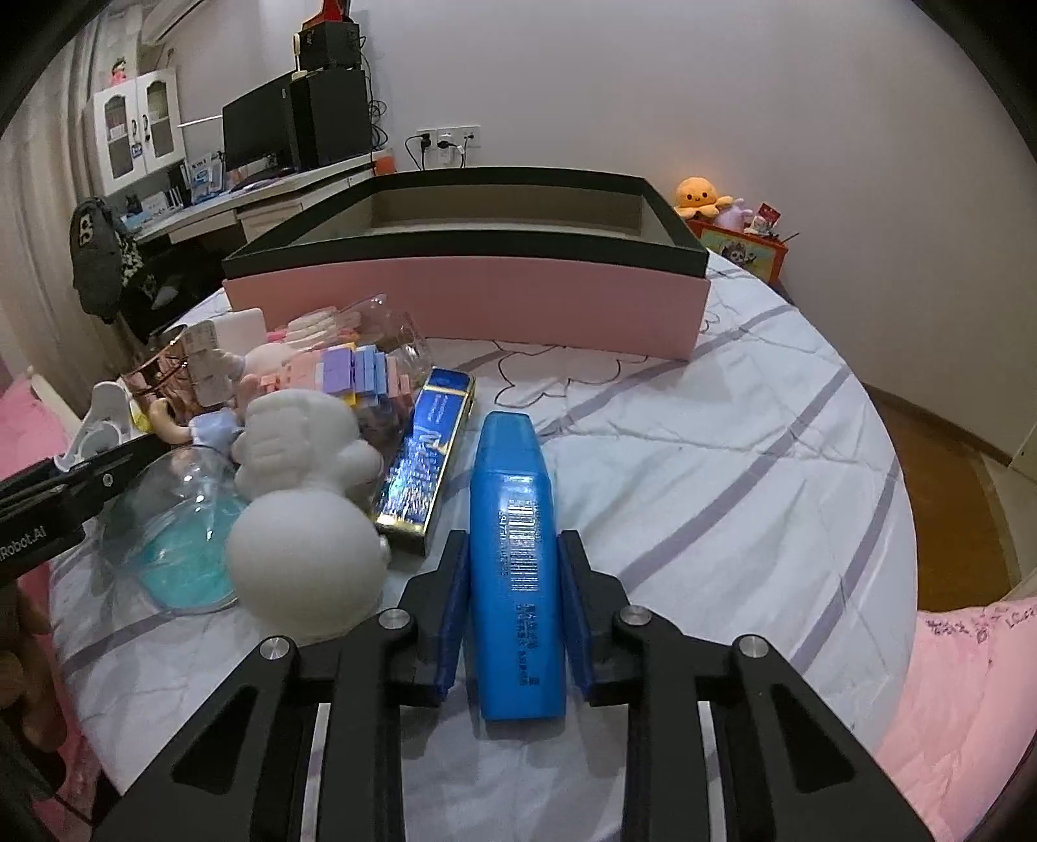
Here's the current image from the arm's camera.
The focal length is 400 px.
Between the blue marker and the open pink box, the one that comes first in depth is the blue marker.
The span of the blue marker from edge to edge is 2.4 cm.
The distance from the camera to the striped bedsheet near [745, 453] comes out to 14.6 cm.
